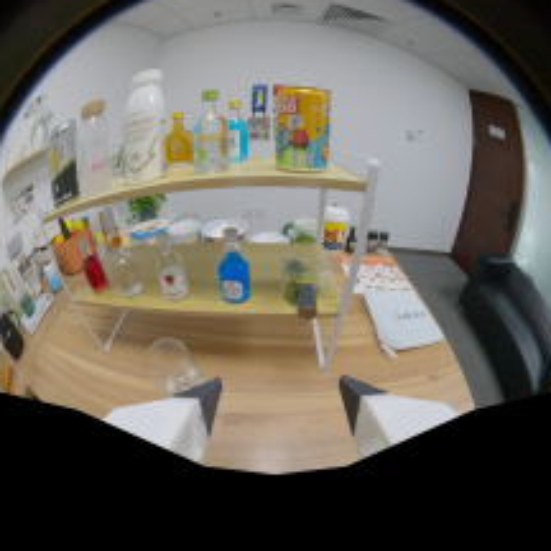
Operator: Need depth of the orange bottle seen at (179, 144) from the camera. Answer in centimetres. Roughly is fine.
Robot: about 27 cm
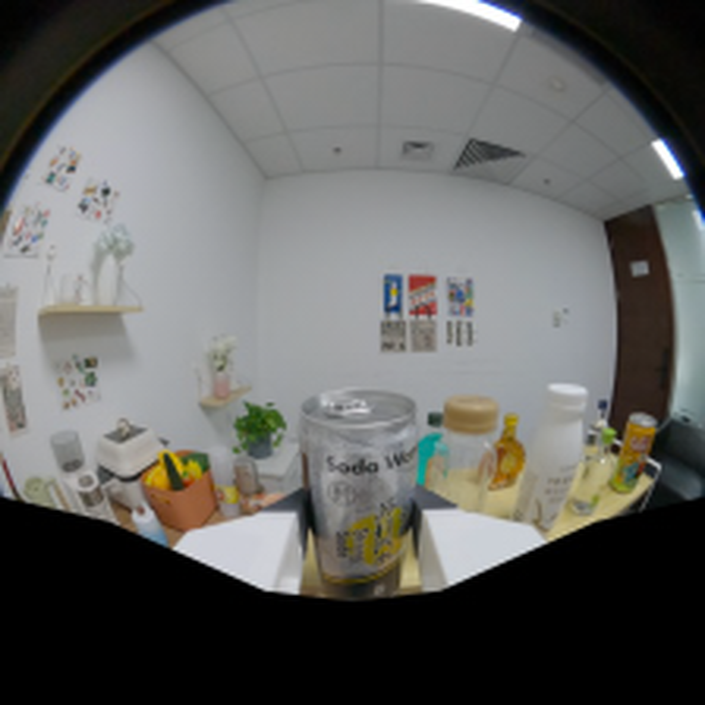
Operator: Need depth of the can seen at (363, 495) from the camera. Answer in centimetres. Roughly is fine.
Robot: about 9 cm
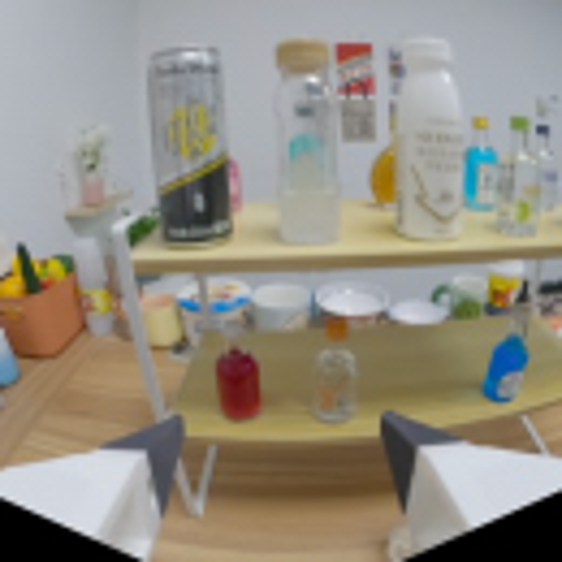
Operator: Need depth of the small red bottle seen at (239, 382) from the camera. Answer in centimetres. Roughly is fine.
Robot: about 32 cm
